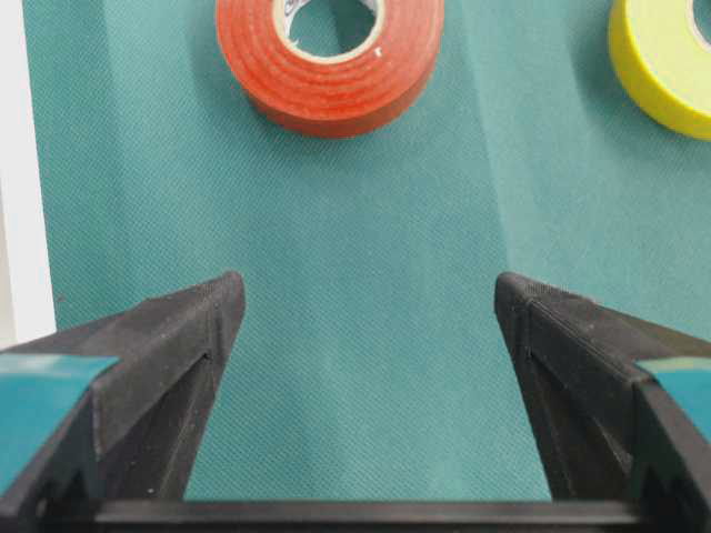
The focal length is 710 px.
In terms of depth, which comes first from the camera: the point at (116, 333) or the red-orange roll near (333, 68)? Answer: The point at (116, 333).
